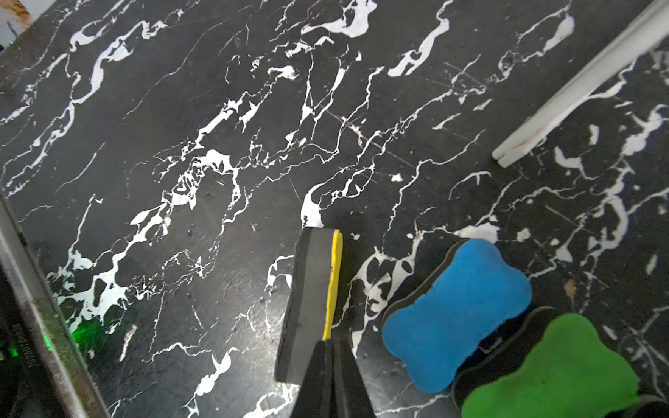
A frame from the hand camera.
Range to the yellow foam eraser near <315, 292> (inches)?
Around 5.6 inches
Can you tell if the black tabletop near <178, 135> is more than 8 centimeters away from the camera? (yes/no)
Yes
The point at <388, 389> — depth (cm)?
Around 13.9 centimeters
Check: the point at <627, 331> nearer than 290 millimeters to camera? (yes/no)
Yes
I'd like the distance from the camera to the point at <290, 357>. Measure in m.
Around 0.138 meters
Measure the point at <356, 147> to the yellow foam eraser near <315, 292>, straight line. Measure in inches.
Around 3.5 inches
